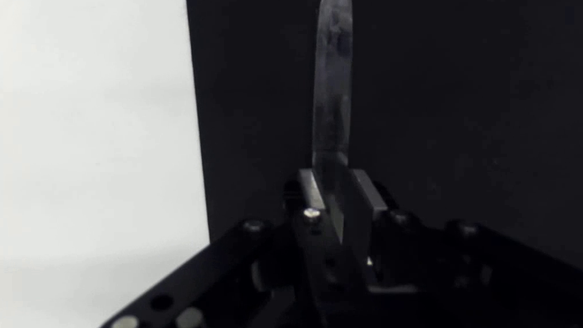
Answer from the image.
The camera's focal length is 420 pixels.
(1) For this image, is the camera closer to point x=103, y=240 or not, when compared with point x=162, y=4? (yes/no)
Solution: No
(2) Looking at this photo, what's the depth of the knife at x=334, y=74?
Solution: The distance between the lens and the knife at x=334, y=74 is 17.5 centimetres.
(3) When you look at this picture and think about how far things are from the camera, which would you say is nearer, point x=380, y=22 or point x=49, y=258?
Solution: Of point x=380, y=22 and point x=49, y=258, the lower depth value goes to point x=380, y=22.
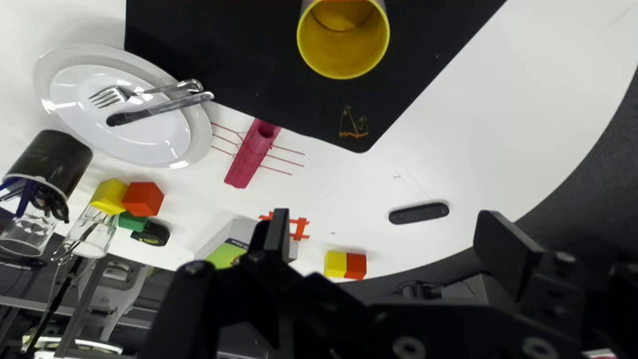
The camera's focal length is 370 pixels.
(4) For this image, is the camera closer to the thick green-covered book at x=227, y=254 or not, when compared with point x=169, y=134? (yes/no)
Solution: No
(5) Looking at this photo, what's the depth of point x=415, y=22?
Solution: The distance between the lens and point x=415, y=22 is 39.9 centimetres.
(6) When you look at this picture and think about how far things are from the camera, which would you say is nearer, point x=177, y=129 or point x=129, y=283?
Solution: Of point x=177, y=129 and point x=129, y=283, the lower depth value goes to point x=177, y=129.
